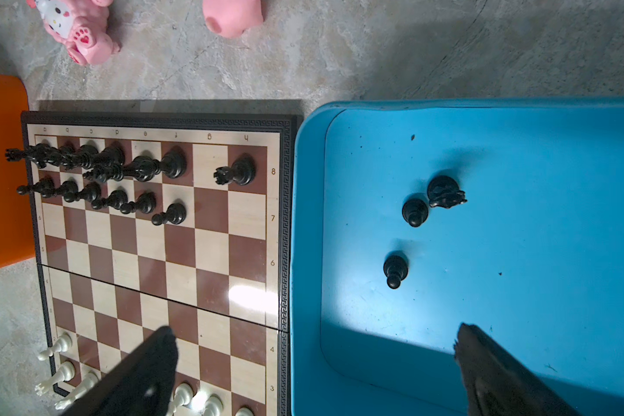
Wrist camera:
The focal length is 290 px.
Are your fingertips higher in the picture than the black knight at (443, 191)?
No.
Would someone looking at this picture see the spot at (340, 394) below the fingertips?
Yes.
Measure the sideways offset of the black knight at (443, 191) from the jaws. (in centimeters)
It comes to 7.3 cm right.
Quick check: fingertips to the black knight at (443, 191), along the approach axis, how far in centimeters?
7.9 cm from the fingertips.
